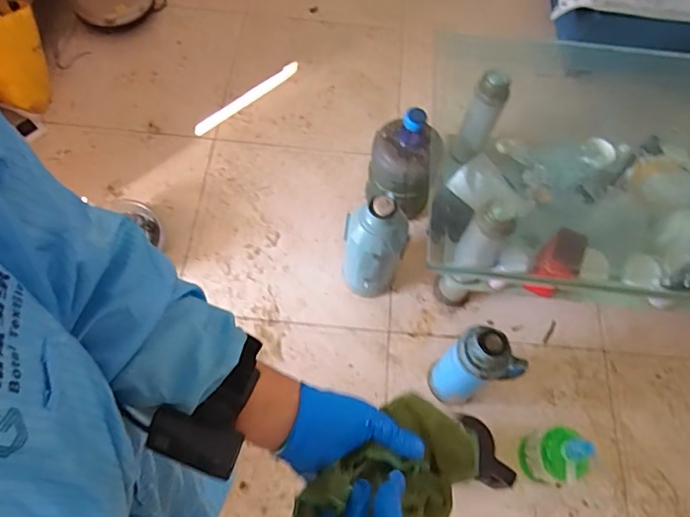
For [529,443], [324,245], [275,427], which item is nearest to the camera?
[275,427]

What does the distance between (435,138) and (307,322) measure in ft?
2.120

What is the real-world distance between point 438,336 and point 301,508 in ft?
3.545

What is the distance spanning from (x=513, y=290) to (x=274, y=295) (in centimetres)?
68.0

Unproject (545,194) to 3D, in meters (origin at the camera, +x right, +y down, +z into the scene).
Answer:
(0.602, -0.193, 1.519)

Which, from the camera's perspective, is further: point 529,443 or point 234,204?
point 234,204

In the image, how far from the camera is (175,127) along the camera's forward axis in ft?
5.822

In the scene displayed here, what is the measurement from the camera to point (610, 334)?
150.3 centimetres

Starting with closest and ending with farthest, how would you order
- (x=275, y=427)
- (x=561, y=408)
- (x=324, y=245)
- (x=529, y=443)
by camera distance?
(x=275, y=427) < (x=529, y=443) < (x=561, y=408) < (x=324, y=245)

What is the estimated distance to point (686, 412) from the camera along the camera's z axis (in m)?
1.447

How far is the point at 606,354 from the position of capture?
149.2 cm

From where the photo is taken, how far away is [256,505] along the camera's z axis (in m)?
1.244

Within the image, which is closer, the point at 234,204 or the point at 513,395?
the point at 513,395

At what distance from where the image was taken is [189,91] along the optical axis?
1872 millimetres

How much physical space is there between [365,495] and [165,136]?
162.0cm

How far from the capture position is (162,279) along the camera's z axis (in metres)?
0.387

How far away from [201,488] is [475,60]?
1525 millimetres

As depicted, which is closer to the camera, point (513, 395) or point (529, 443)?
point (529, 443)

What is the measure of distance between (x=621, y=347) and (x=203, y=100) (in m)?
1.600

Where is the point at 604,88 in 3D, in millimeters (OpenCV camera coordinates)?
(775, -507, 1509)

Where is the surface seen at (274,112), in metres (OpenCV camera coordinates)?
(-0.250, -0.521, 1.803)

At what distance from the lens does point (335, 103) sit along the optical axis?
185.9 cm

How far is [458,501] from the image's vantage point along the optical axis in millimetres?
1275
